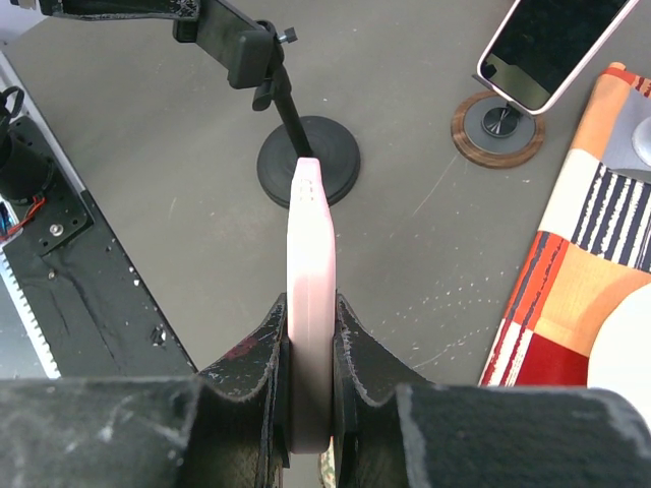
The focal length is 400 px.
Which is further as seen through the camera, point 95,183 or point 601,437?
point 95,183

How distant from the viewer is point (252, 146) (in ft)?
1.502

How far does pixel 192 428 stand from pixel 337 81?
484mm

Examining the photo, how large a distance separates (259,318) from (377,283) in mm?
122

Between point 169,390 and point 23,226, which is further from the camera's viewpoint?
point 23,226

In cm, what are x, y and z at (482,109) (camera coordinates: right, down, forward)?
(16.7, -14.7, 42.1)

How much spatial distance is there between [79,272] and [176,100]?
0.775 feet

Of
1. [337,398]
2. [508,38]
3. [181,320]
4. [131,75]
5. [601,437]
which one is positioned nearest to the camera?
[601,437]

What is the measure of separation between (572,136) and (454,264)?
0.186 meters

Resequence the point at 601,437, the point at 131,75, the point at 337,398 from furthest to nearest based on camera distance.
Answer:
the point at 131,75 → the point at 337,398 → the point at 601,437

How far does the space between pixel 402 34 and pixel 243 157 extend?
24.3 centimetres

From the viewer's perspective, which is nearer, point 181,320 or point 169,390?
point 169,390

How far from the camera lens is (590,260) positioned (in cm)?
36.2

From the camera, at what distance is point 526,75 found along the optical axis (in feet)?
1.096

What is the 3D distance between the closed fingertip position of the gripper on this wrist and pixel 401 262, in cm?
25.6

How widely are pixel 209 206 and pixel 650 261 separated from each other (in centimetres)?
43.4

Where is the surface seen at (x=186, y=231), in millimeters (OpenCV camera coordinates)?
(-152, -18, 436)

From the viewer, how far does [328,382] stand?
103mm

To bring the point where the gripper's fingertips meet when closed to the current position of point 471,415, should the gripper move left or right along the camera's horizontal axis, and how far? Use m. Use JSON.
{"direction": "right", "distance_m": 0.016}

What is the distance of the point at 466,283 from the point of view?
0.378m

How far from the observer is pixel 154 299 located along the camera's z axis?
420mm

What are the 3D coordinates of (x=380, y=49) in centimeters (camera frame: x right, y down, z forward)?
(6.7, -23.8, 47.5)

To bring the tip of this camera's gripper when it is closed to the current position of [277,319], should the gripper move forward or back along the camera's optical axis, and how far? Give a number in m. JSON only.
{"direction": "back", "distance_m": 0.036}

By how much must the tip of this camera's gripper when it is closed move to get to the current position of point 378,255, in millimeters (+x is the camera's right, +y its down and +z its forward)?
(57, -12, 249)

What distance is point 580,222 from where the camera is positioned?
14.52 inches

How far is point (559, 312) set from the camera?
1.147 ft

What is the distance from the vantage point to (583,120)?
0.397 meters
